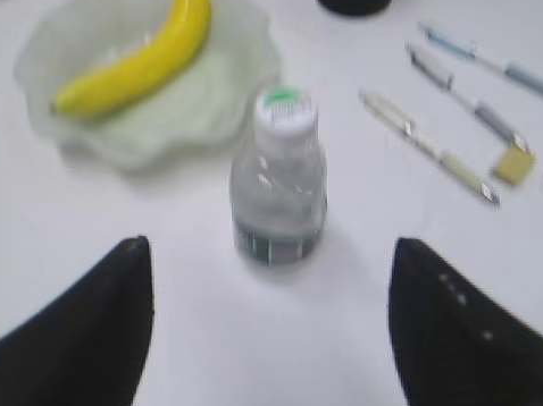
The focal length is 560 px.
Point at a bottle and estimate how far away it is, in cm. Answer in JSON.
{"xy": [280, 178], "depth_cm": 29.4}
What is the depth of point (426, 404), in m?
0.097
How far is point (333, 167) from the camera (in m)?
0.445
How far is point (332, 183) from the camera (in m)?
0.437
